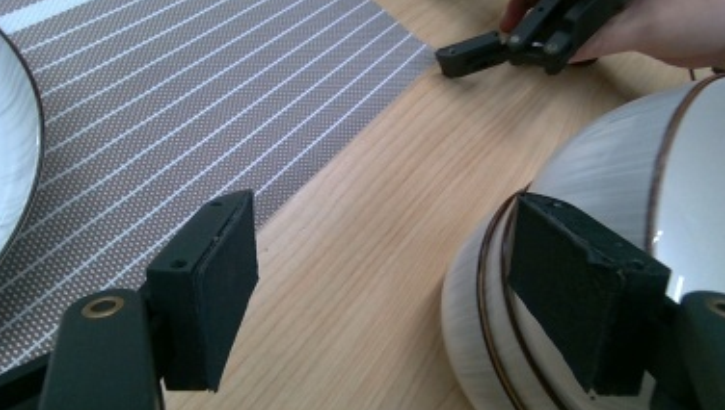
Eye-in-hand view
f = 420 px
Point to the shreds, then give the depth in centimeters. I can't tell, because I don't see any shreds.
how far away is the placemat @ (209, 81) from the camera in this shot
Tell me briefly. Roughly 21.9 centimeters.
